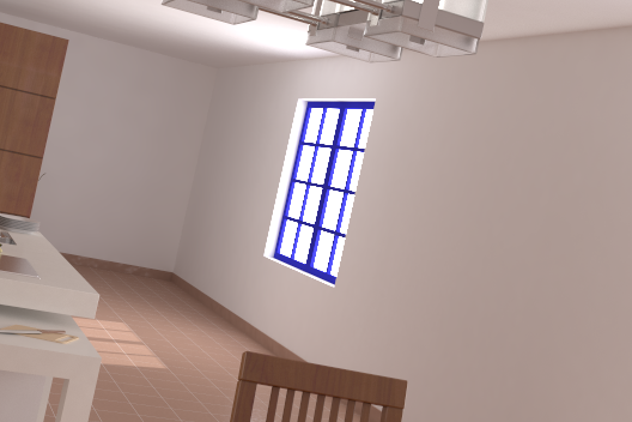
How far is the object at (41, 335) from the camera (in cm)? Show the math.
Opposite edges: (0, 329), (76, 340)
Physical span: about 29.5 cm
Span in the image = sqrt((76 - 0)^2 + (340 - 329)^2) = 77 px
Focal length: about 1060 px
Distance from the camera = focal length * physical span / span in the image = 1060 * 29.5 / 77 = 406.1 cm
